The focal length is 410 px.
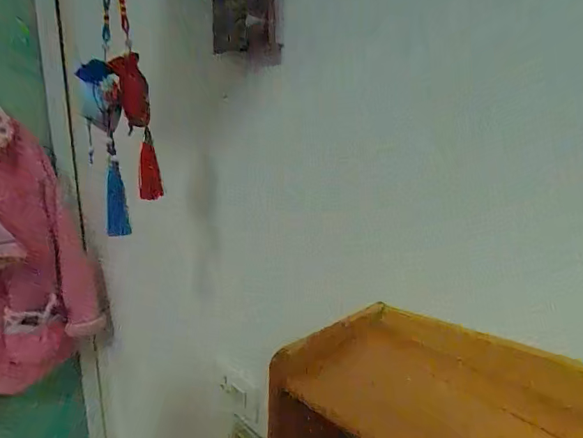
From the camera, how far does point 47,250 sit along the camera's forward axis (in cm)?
94.7

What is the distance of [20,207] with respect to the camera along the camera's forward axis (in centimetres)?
89.6

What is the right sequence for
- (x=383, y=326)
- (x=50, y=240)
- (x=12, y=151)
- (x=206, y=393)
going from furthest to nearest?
(x=206, y=393) → (x=50, y=240) → (x=12, y=151) → (x=383, y=326)

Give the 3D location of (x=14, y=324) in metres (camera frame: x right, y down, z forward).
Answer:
(-0.612, 0.233, 0.912)

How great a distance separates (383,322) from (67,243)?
85.1cm

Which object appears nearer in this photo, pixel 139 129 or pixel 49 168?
pixel 139 129

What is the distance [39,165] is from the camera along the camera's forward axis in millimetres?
903

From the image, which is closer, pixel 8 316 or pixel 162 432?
pixel 8 316

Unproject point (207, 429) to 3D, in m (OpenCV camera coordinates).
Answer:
(-0.219, 0.549, 1.074)

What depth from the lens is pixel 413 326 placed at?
0.399 m

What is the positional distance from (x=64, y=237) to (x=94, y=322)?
22.3cm

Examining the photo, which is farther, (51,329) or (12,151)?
(51,329)

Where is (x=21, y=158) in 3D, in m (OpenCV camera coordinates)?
(-0.568, -0.127, 0.871)

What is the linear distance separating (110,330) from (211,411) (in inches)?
12.97

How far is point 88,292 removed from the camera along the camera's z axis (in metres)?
1.015

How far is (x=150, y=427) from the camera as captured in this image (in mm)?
1080

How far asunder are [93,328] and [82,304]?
6.5cm

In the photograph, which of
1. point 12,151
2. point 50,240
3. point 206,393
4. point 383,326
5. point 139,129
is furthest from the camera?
point 206,393

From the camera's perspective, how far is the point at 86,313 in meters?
1.019

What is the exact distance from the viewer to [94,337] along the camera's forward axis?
1028 mm

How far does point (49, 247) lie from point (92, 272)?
0.364ft

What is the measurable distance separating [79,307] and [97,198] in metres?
0.277

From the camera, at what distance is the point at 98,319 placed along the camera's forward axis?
1026 millimetres
